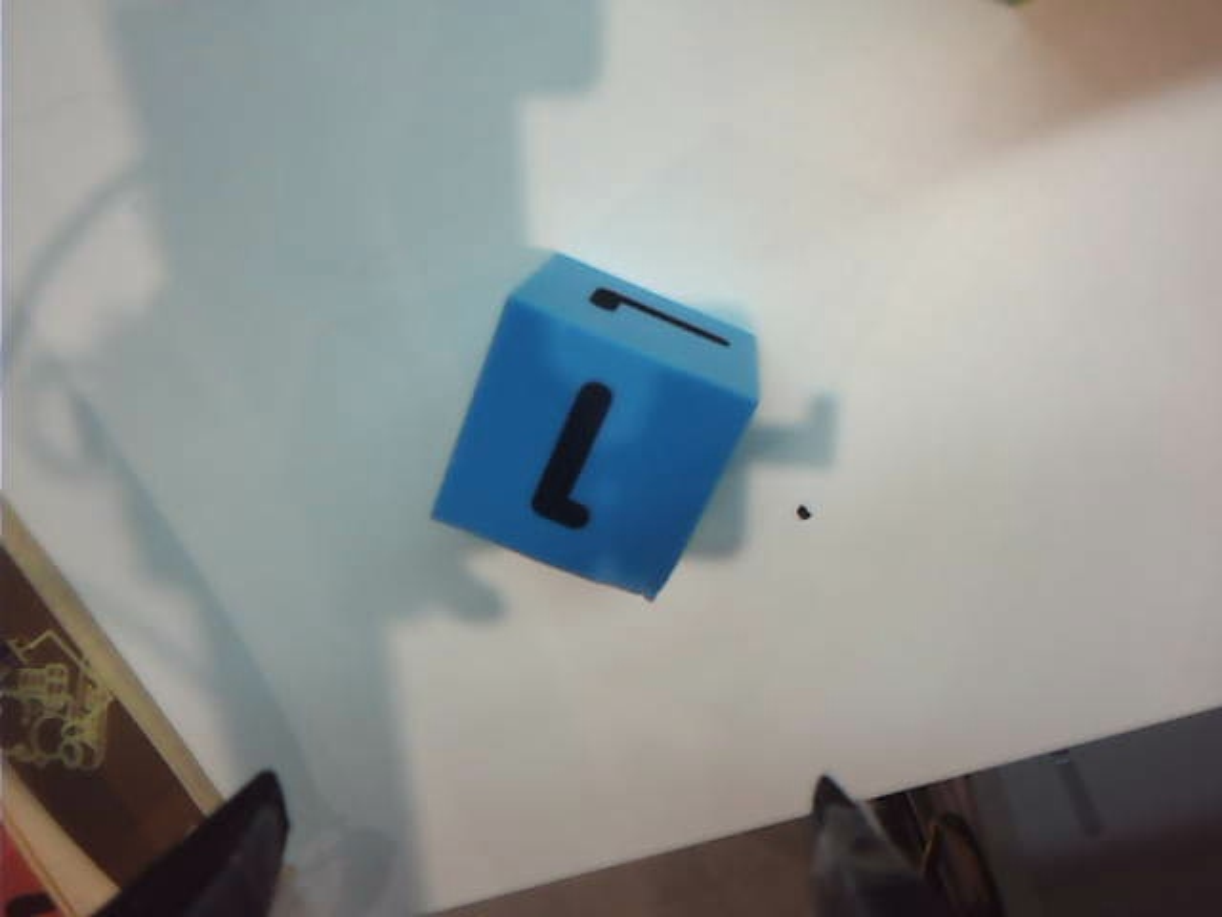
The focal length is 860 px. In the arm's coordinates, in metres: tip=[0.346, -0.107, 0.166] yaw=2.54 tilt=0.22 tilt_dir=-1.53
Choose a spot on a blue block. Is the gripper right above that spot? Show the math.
Blue block: pixel (617, 396)
Going straight down, the gripper lands at: (634, 534)
Error right in the picture ≈ -0.003 m
Error up in the picture ≈ 0.028 m
Picture right, in the arm's axes = (cos(yaw), sin(yaw)) = (cos(2.54), sin(2.54)) = (-0.824, 0.566)
Picture up, in the arm's axes = (-sin(yaw), cos(yaw)) = (-0.566, -0.824)
Move = error right × picture right + error up × picture up = -0.003 × (-0.824, 0.566) + 0.028 × (-0.566, -0.824) = (-0.013, -0.025) m
Goal = tip + move = (0.346, -0.107) + (-0.013, -0.025) = (0.333, -0.132) m
Length of the move = √((-0.013)² + (-0.025)²) = 0.028 m
Lined up (within 0.02 m)? 0.028 ≥ 0.02, so no
